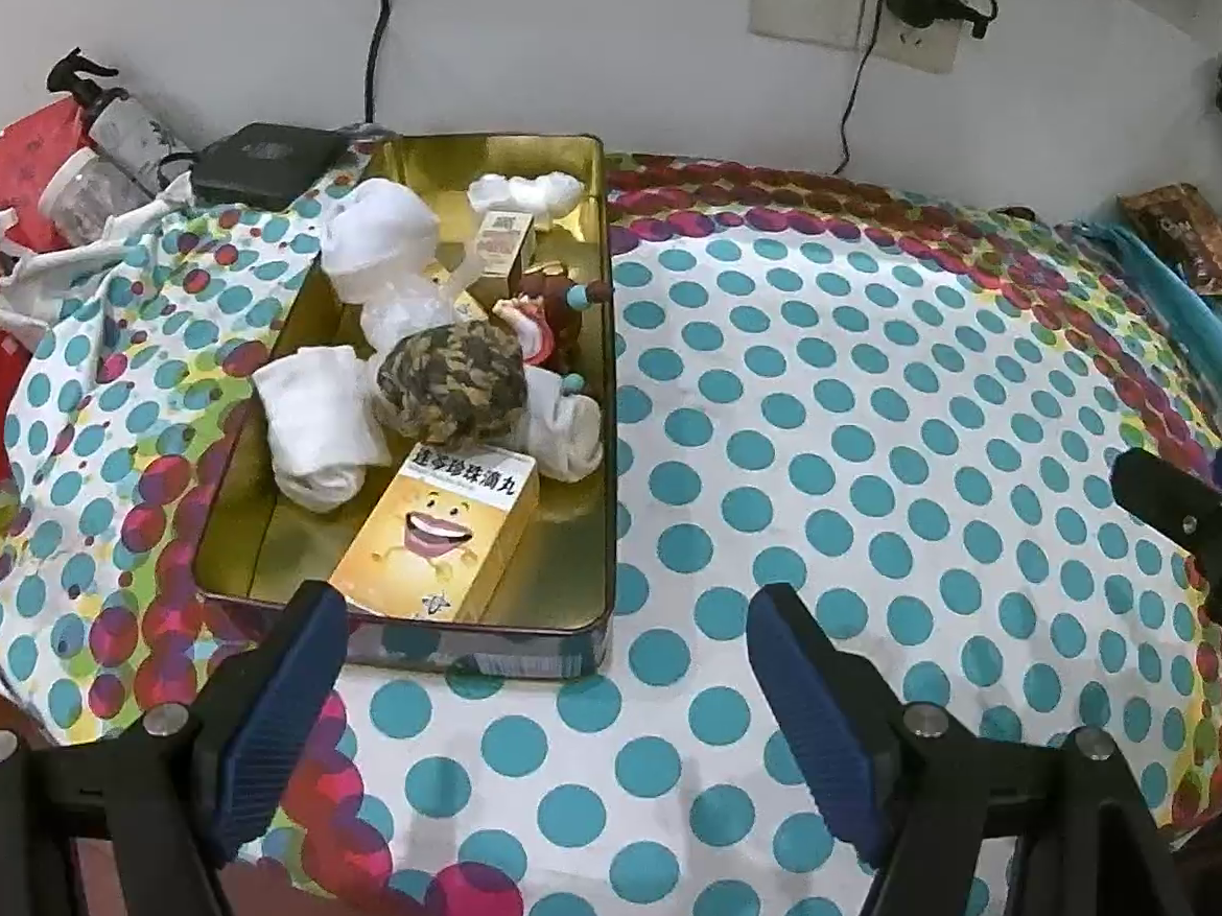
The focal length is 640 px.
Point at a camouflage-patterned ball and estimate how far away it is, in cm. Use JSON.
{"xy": [453, 380], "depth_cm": 23.4}
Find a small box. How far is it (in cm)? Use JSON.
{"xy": [430, 555], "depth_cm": 23.3}
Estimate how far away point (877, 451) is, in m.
0.303
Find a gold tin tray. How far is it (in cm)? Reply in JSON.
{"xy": [274, 555], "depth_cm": 26.7}
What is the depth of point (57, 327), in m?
0.363
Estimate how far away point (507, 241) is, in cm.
36.2
